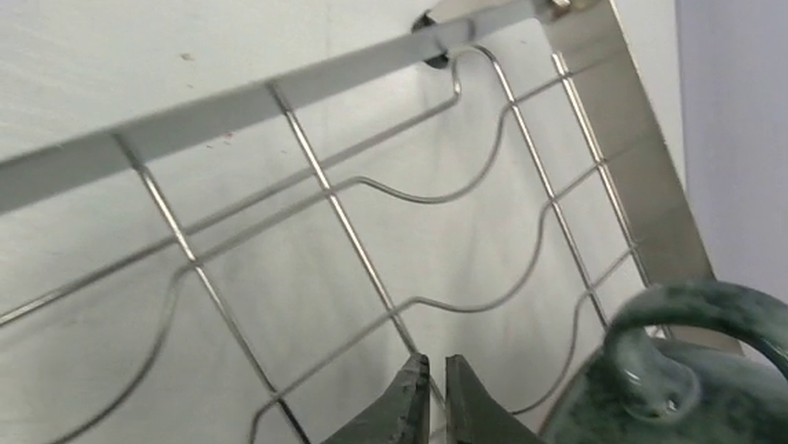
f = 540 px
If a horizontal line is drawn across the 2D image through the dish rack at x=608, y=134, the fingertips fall below it.
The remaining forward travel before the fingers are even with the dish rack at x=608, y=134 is 0.103m.
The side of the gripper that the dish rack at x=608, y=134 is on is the right.
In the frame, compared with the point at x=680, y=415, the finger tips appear higher.
